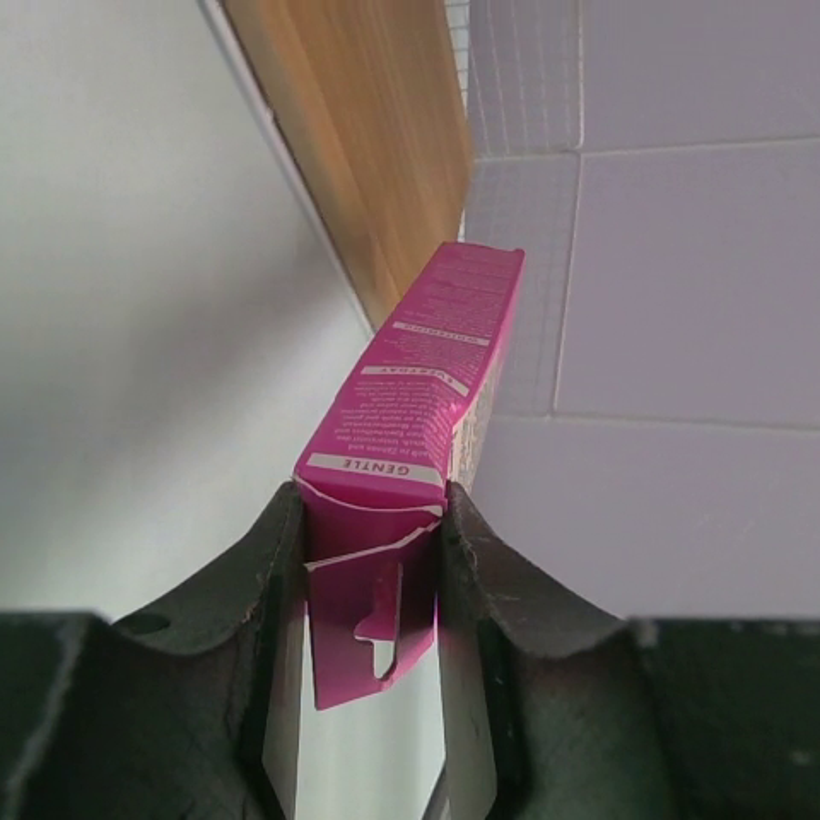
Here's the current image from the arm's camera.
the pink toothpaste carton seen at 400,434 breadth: 0.028 m
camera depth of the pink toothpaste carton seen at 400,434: 0.138 m
